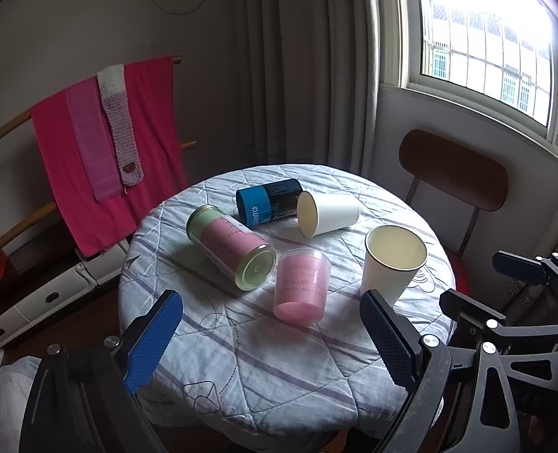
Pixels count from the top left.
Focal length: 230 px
the pink translucent plastic tumbler at x=302, y=285 camera distance - 233 millimeters
the spot at pixel x=234, y=330 or the white paper cup at x=390, y=267 farther away - The spot at pixel x=234, y=330
dist the white paper cup at x=390, y=267 to the pink translucent plastic tumbler at x=302, y=285 - 90 millimeters
d(the spot at pixel x=248, y=389, the round table at x=259, y=364) - 31 millimeters
far object the round table at x=259, y=364 vs the spot at pixel x=264, y=93 - The spot at pixel x=264, y=93
depth of the spot at pixel x=248, y=389 - 190 millimeters
the spot at pixel x=340, y=83 distance to camera - 776 millimeters
